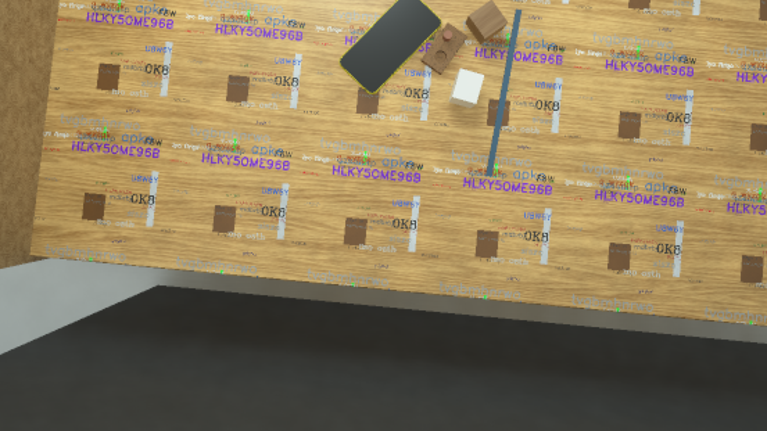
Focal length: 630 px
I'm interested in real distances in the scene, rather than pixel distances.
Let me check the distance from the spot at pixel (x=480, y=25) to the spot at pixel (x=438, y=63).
approx. 3.2 in

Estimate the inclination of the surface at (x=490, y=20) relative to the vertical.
approx. 90 degrees

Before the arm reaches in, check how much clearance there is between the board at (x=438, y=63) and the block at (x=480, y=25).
approx. 0.4 in

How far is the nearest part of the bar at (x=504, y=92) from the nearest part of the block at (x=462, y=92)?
approx. 1.4 in

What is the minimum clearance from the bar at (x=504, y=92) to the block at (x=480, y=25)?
approx. 0.5 in

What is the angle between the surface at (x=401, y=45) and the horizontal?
approx. 0 degrees

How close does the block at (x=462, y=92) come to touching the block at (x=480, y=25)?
approx. 2.1 in

